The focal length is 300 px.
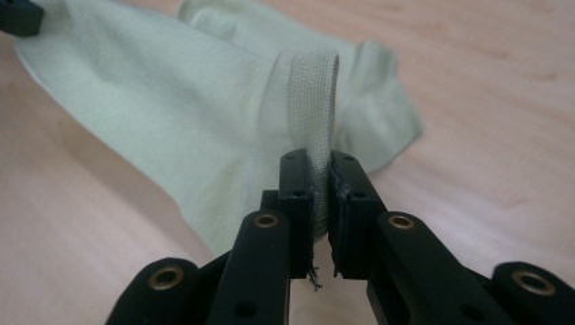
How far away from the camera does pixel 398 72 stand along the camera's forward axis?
0.687ft

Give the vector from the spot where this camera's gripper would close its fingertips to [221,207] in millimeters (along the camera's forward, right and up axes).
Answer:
(18, -38, -14)

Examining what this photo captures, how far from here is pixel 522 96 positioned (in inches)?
7.85

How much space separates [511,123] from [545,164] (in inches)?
1.24

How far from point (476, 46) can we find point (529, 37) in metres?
0.041

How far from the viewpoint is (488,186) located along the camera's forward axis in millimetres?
177

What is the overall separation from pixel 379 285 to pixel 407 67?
0.183m

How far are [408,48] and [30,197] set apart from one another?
0.276m

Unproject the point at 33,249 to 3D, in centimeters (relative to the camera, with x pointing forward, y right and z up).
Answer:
(17.3, -15.0, -5.2)

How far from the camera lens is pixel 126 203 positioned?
17.9 cm

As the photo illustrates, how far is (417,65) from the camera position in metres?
0.211

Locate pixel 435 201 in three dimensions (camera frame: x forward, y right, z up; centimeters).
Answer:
(17.5, 8.9, -2.3)

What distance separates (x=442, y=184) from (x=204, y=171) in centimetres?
13.9

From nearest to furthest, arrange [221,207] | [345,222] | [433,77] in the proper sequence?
[345,222] < [221,207] < [433,77]

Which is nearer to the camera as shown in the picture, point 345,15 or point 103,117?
point 103,117

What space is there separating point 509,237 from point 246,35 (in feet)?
0.713

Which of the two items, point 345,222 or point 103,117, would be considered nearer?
point 345,222

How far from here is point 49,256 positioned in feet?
0.560

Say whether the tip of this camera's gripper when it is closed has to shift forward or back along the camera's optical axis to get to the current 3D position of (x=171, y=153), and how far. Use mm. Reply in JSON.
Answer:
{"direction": "forward", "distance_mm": 33}

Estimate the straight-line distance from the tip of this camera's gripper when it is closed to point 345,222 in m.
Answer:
0.039

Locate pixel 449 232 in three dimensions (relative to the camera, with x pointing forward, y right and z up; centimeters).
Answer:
(16.8, 9.3, -4.0)

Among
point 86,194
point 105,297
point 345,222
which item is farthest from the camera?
point 86,194

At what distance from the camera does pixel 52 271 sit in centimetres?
16.8

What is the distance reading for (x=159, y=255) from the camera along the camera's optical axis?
16.7 cm

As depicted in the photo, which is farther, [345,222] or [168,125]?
[168,125]

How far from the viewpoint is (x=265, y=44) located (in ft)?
0.720

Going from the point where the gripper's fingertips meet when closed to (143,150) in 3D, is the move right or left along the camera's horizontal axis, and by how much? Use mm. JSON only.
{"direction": "left", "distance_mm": 83}
